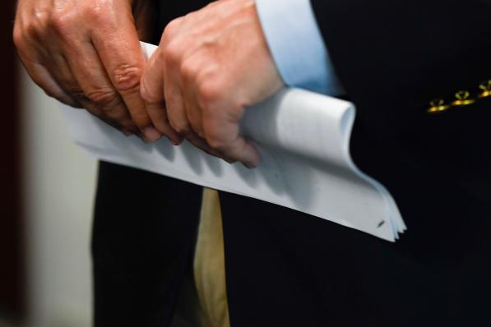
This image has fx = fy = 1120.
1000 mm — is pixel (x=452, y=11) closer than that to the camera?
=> yep
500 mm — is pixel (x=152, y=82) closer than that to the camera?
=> nope
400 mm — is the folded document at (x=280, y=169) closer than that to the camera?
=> nope
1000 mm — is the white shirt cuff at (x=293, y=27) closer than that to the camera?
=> yep
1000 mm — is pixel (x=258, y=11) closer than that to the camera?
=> yep
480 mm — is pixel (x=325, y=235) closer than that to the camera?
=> nope
